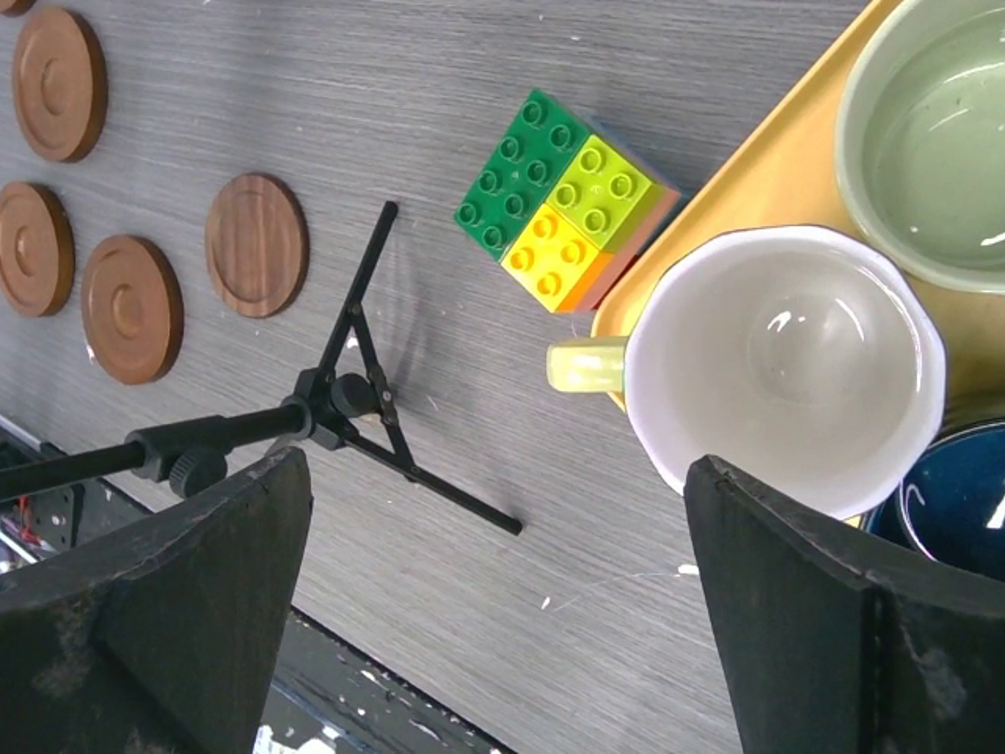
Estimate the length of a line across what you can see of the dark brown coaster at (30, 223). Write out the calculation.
Actual span: about 10.5 cm
Opposite edges: (26, 184), (37, 316)
Apparent span = sqrt((37 - 26)^2 + (316 - 184)^2) = 132 px
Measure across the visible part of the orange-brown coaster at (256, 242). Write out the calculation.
Actual span: about 8.8 cm
Opposite edges: (257, 175), (257, 318)
Apparent span = 318 - 175 = 143 px
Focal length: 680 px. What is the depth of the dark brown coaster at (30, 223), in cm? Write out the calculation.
Depth = focal length * actual span / apparent span = 680 * 10.5 / 132 = 54.1 cm
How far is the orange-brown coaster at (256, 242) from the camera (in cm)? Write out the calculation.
Depth = focal length * actual span / apparent span = 680 * 8.8 / 143 = 41.8 cm
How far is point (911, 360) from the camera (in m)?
0.173
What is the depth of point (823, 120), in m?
0.267
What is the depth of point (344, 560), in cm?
43.2
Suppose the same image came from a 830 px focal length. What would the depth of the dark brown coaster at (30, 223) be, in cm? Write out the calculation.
Depth = focal length * actual span / apparent span = 830 * 10.5 / 132 = 66.0 cm
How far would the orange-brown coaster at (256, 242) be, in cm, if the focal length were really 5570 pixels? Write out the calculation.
Depth = focal length * actual span / apparent span = 5570 * 8.8 / 143 = 342.8 cm
